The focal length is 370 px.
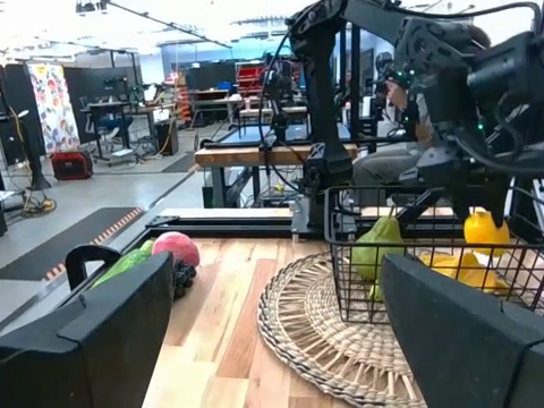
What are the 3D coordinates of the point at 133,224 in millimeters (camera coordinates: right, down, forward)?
(-1218, 183, 3143)

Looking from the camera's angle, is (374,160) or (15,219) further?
(15,219)

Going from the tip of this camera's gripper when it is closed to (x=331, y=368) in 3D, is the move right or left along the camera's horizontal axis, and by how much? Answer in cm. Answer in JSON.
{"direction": "right", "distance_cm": 6.0}

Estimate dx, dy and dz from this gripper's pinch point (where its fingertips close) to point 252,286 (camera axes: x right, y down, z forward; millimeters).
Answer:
(-36, 108, 460)

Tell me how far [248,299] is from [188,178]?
4.08m

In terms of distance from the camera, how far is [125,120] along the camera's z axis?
543.9 centimetres

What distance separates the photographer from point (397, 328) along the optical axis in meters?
0.10

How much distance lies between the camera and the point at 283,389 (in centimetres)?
37.7

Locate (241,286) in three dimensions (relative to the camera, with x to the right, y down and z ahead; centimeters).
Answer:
(-4.8, 12.8, 57.1)

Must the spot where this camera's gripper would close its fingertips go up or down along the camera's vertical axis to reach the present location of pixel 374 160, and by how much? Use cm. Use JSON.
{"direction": "up", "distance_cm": 9.9}

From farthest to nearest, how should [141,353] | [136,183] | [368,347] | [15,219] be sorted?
[136,183], [15,219], [368,347], [141,353]

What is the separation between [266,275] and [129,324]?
0.54 meters

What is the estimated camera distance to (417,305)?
89 mm

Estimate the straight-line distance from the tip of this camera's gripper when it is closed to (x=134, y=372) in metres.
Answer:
0.05

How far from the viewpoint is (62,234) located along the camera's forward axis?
119.47 inches

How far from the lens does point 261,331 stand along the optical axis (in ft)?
1.51

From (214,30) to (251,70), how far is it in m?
0.79

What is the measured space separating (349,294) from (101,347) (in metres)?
0.47

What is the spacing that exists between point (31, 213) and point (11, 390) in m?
4.23

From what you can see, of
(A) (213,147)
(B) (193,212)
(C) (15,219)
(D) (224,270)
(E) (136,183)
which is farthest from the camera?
(E) (136,183)

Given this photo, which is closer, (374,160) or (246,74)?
(374,160)

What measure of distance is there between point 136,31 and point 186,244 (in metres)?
5.42

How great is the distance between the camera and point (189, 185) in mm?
4193

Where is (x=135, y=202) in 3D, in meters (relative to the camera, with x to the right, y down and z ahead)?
(-1.417, -0.018, 3.723)

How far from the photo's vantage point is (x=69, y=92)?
17.360 ft

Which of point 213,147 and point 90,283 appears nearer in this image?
point 90,283

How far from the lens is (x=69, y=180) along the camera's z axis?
474.5 centimetres
